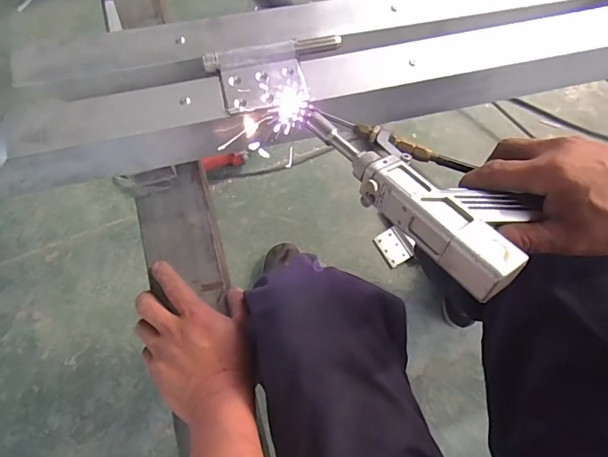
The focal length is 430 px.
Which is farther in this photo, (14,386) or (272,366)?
(14,386)

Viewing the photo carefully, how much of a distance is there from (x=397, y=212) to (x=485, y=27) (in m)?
0.280

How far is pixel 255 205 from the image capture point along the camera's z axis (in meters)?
0.958

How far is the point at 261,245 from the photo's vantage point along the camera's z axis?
935 mm

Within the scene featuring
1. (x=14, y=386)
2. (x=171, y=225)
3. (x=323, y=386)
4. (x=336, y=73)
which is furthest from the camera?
(x=14, y=386)

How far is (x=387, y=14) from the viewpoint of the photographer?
1.541 feet

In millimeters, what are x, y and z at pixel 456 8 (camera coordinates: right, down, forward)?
(170, -245, 481)

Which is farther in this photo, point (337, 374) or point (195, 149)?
point (195, 149)

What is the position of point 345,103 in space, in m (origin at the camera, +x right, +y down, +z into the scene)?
(0.043, -0.129, 0.445)

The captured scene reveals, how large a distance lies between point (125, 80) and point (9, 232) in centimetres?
65.3

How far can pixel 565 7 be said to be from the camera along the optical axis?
1.620 feet

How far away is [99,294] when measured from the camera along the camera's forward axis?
88.1cm

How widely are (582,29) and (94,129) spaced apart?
528 mm

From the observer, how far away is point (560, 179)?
1.024 ft

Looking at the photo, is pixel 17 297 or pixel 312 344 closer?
pixel 312 344

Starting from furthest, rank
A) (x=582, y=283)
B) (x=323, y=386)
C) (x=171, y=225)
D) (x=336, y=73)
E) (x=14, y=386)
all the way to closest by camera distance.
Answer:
(x=14, y=386), (x=171, y=225), (x=336, y=73), (x=582, y=283), (x=323, y=386)

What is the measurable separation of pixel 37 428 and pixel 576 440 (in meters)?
0.864

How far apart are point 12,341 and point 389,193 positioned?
84.6 centimetres

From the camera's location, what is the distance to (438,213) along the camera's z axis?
0.325 meters

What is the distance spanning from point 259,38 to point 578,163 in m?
0.319

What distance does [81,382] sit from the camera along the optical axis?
0.830 meters

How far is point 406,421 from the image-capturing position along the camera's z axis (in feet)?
1.127

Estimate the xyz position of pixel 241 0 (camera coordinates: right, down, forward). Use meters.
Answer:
(-0.165, -0.597, 1.129)
